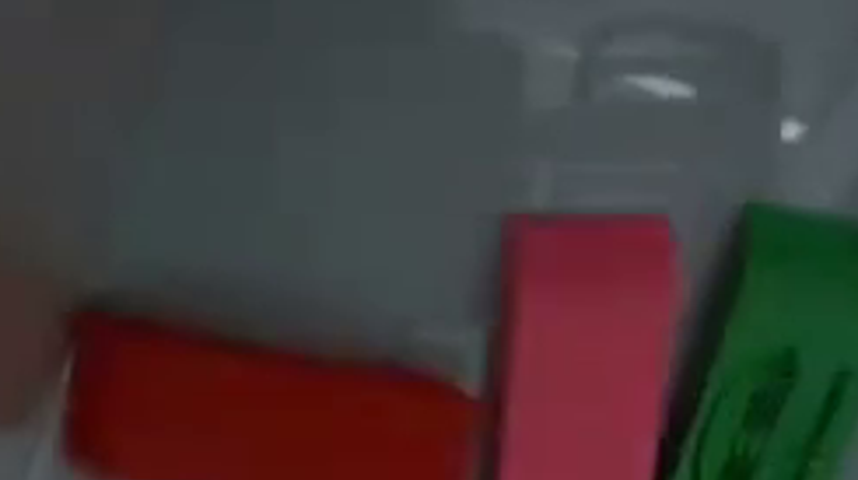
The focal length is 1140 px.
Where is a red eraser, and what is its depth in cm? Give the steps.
Position in the image: (250, 425)
Edge pixels: (71, 391), (466, 470)
Size in the image = sqrt((466 - 71)**2 + (470 - 391)**2) = 403 px
Real size ~ 4.8 cm
Depth = focal length * real size / size in the image = 1140 * 4.8 / 403 = 13.6 cm
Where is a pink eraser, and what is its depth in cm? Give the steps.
Position in the image: (593, 268)
Edge pixels: (500, 403), (660, 415)
Size in the image = sqrt((660 - 500)**2 + (415 - 403)**2) = 160 px
Real size ~ 1.8 cm
Depth = focal length * real size / size in the image = 1140 * 1.8 / 160 = 12.8 cm
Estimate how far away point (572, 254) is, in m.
0.126
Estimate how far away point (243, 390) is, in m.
0.133
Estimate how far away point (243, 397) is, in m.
0.133
